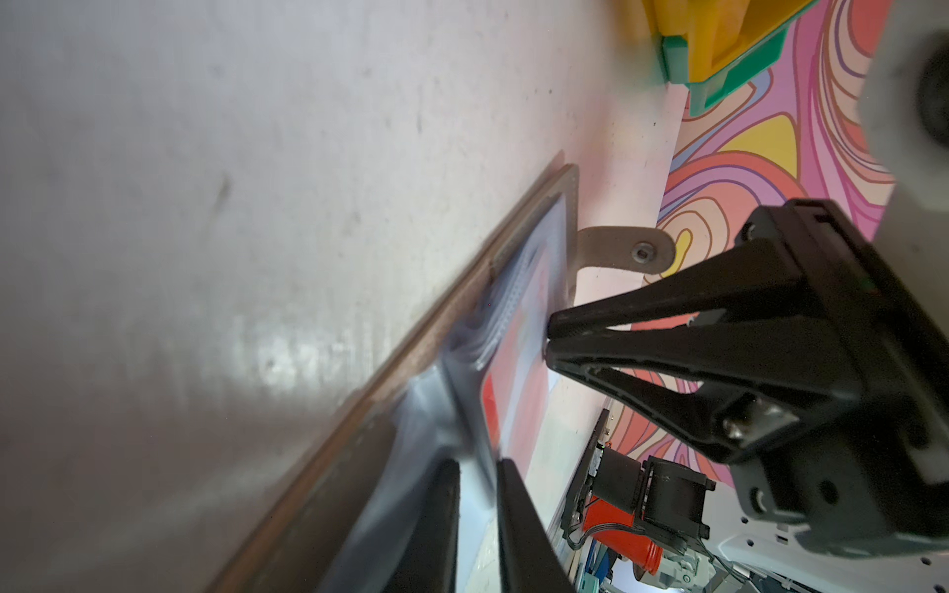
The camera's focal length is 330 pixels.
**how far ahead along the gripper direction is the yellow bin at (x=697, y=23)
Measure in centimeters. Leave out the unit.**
11.2

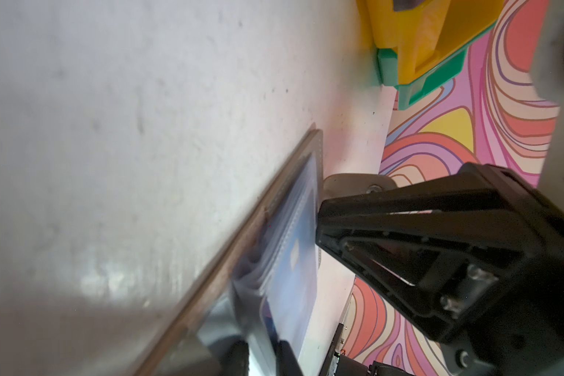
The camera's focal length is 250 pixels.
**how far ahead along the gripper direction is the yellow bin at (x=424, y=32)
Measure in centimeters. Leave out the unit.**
10.6

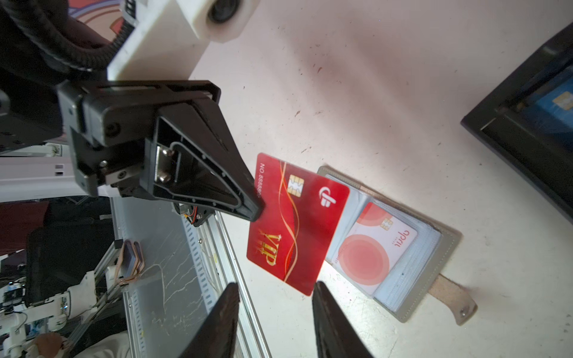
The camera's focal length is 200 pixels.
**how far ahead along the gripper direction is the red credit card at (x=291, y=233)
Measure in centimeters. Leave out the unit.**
3.2

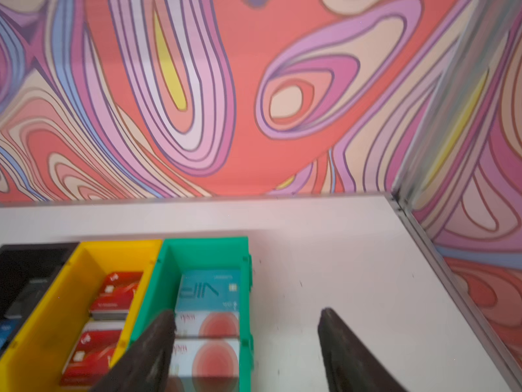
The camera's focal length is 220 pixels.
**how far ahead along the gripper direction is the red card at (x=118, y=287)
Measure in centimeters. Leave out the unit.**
17.1

